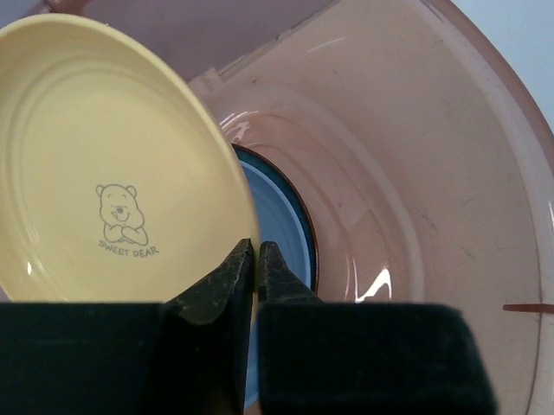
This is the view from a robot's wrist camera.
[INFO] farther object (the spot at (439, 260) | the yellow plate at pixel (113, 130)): The spot at (439, 260).
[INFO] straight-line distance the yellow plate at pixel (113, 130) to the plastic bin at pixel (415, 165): 22cm.
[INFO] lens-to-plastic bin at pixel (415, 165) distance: 27cm.
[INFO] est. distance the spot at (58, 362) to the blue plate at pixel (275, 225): 22cm.
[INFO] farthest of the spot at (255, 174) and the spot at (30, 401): The spot at (255, 174).
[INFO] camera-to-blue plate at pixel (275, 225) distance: 25cm.
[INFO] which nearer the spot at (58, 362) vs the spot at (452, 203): The spot at (58, 362).
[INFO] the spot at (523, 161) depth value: 25cm.
